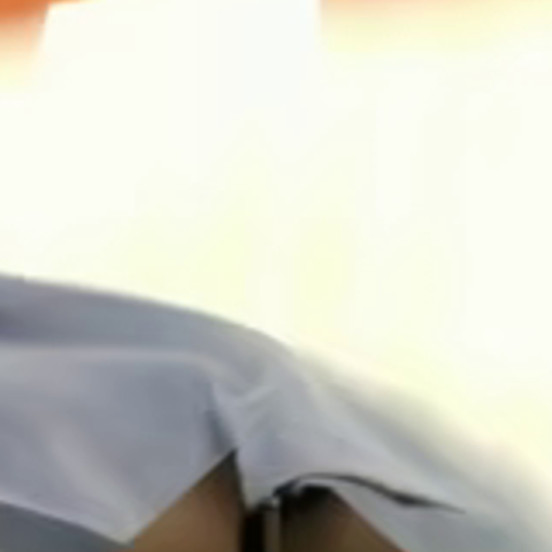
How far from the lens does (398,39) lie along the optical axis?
52.7 cm

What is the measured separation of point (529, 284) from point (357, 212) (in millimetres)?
121

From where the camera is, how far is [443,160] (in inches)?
20.12

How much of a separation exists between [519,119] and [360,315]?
0.508ft

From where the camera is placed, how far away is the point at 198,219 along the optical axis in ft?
1.897

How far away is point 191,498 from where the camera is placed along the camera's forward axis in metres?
0.156

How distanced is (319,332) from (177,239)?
132mm

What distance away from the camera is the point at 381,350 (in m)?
0.512

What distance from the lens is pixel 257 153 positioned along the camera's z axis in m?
0.569

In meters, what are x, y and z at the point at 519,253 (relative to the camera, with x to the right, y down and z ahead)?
(0.147, -0.013, 0.486)

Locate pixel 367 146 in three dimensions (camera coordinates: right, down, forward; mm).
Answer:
(61, -86, 535)

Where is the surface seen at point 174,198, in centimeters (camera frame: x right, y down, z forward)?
(-7.6, -5.8, 59.0)

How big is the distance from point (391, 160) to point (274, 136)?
0.089 metres

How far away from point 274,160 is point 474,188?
0.464 feet

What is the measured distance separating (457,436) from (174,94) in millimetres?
326

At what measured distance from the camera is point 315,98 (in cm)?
55.6

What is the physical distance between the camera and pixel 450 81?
0.510 meters

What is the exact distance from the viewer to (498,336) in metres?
0.487
